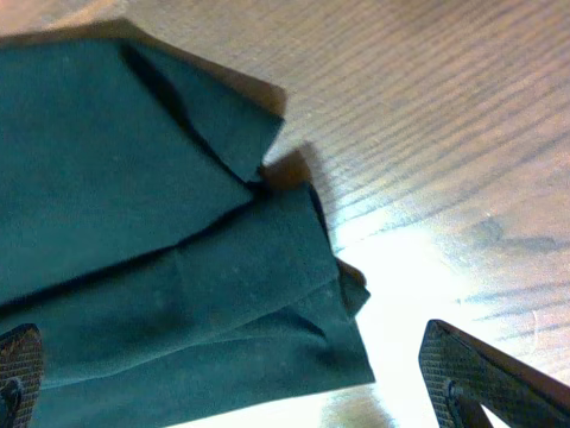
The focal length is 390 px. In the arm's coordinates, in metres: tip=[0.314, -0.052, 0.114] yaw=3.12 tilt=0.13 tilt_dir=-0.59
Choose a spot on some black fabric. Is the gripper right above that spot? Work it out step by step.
Black fabric: at (67, 209)
Where the gripper would land: (252, 210)
Offset right in the picture ≈ -0.109 m
Offset up in the picture ≈ -0.012 m
Picture right, in the arm's axes = (cos(yaw), sin(yaw)) = (cos(3.12), sin(3.12)) = (-1.000, 0.022)
Picture up, in the arm's axes = (-sin(yaw), cos(yaw)) = (-0.022, -1.000)
Move = offset right × picture right + offset up × picture up = -0.109 × (-1.000, 0.022) + (-0.012) × (-0.022, -1.000) = (0.109, 0.010) m
Target = tip + move = (0.314, -0.052) + (0.109, 0.010) = (0.423, -0.042) m
Distance to move = √(0.109² + 0.010²) = 0.109 m
Lined up (within 0.02 m)? 0.109 ≥ 0.02, so no
